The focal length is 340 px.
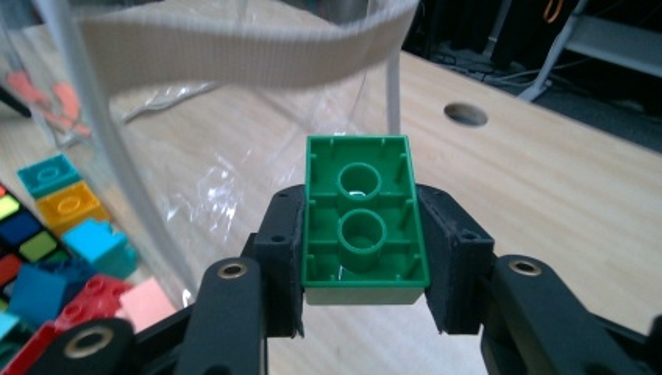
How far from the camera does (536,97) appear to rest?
1.678 m

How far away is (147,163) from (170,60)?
23.0 centimetres

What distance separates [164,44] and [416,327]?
19.9 centimetres

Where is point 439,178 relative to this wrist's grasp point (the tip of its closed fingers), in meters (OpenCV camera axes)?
(0.090, -0.014, 0.196)

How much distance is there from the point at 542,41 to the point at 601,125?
54.3 cm

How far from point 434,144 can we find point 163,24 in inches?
11.64

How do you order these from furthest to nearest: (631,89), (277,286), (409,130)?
1. (631,89)
2. (409,130)
3. (277,286)

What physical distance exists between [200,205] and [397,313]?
0.168 meters

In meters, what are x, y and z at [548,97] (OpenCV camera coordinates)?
(1.104, -0.455, 1.706)

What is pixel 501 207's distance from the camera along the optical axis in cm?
28.8

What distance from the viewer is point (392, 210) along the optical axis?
0.103m

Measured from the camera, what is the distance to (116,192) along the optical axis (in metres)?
0.273

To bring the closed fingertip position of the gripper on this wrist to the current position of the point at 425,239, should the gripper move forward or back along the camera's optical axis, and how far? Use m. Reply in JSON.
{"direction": "back", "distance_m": 0.023}

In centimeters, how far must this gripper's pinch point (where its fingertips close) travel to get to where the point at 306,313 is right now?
12.7

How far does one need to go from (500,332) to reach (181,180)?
275 millimetres

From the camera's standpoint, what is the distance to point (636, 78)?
1.623 meters

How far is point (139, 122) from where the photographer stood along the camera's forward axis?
0.340 meters

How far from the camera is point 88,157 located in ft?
0.984

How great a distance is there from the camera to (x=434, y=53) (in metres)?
1.980

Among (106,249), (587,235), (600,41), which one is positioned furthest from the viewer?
(600,41)

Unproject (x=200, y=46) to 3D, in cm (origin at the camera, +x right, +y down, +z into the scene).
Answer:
(-3.8, -4.1, 9.8)

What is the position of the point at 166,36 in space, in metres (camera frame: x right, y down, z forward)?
(-0.046, -0.042, 0.094)

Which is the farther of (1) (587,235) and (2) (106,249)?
(1) (587,235)

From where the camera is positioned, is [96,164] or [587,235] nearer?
[587,235]

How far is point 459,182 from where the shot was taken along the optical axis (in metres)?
0.307

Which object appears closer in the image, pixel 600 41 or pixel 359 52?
pixel 359 52

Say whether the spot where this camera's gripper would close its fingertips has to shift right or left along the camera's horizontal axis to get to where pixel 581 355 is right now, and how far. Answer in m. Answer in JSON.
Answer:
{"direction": "right", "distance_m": 0.027}
